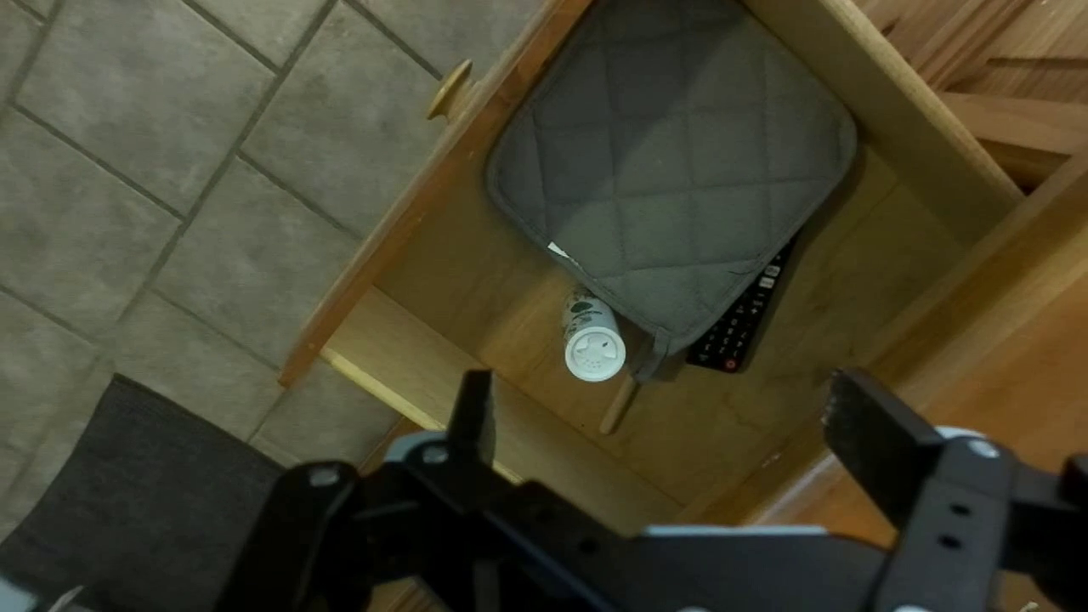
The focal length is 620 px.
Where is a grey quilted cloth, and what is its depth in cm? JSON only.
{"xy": [674, 151], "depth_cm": 42.9}
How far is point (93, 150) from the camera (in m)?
1.029
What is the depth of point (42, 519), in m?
1.275
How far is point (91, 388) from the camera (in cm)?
118.2
